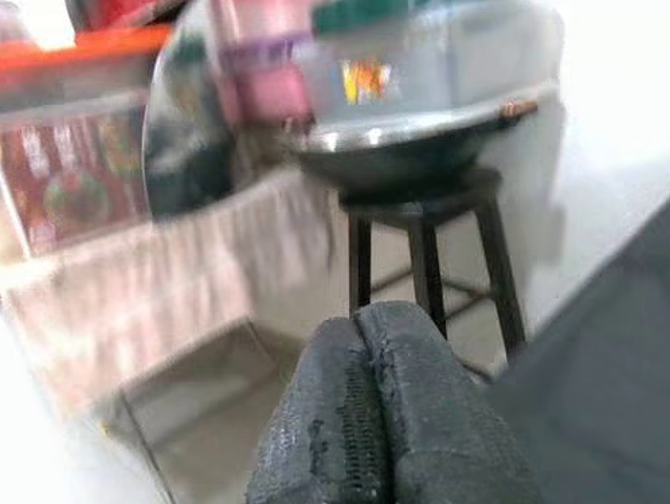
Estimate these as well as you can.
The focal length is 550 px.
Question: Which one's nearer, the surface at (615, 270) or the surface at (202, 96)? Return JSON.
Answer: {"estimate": "surface at (615, 270)"}

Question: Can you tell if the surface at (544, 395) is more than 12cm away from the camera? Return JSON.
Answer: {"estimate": true}

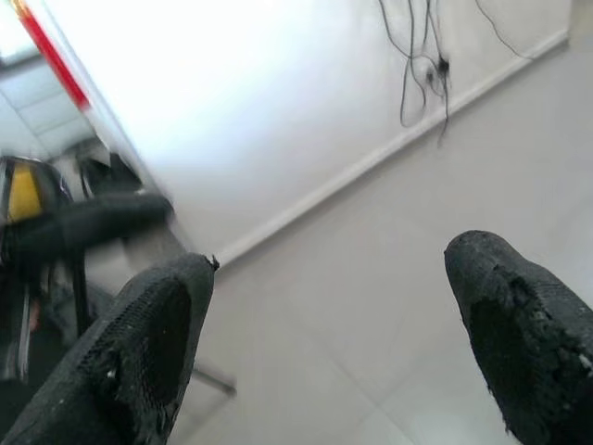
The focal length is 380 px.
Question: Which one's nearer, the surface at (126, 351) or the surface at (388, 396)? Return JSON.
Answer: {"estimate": "surface at (126, 351)"}

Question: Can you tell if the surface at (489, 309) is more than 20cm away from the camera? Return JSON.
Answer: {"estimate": false}

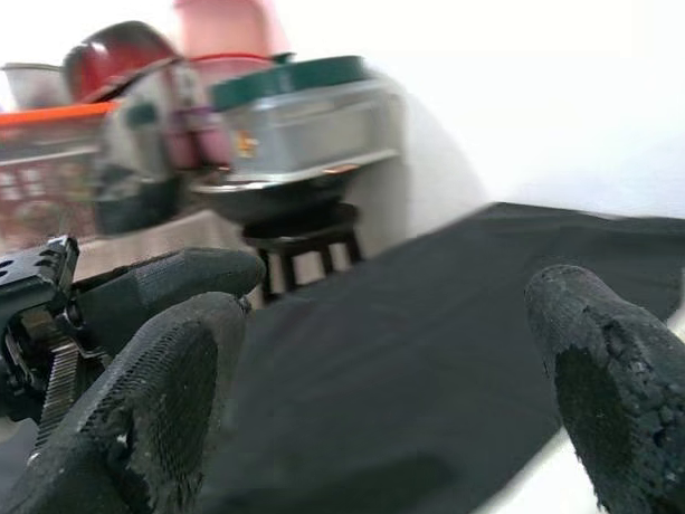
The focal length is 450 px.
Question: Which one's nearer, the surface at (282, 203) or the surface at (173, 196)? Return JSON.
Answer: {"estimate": "surface at (282, 203)"}

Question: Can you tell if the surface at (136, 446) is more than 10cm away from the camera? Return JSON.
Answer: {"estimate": false}

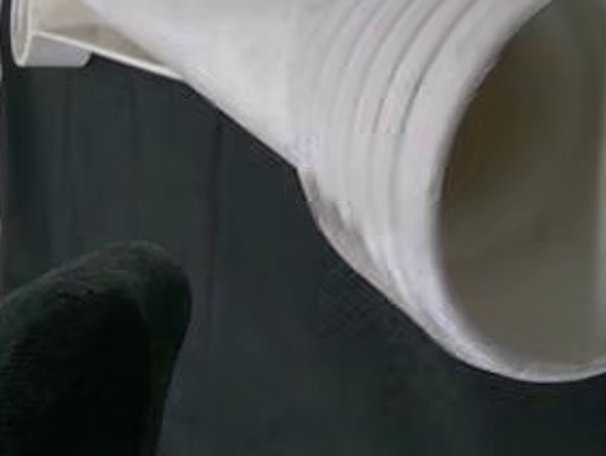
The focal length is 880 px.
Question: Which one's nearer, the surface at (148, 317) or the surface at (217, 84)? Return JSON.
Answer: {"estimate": "surface at (148, 317)"}

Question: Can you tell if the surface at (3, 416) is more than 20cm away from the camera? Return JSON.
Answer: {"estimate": false}

